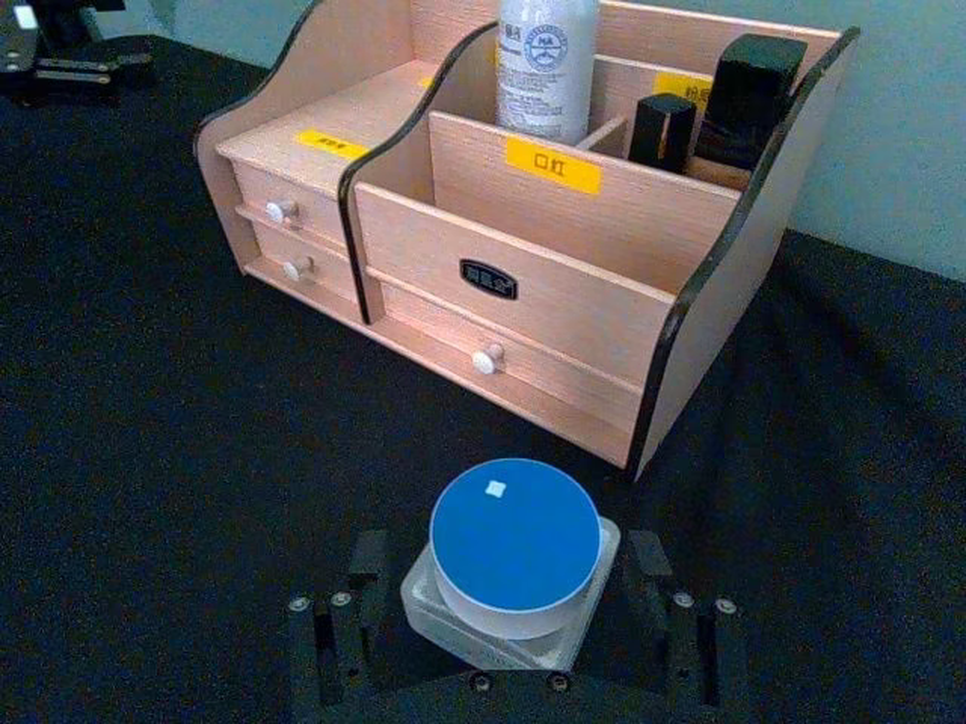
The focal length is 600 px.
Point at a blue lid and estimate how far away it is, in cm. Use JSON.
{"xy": [515, 527], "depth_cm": 18.5}
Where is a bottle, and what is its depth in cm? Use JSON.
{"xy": [548, 36], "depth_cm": 25.1}
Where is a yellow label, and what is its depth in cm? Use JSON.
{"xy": [529, 157], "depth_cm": 27.7}
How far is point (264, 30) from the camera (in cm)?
64.3
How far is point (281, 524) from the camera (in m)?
0.253
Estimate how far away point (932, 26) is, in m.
0.311
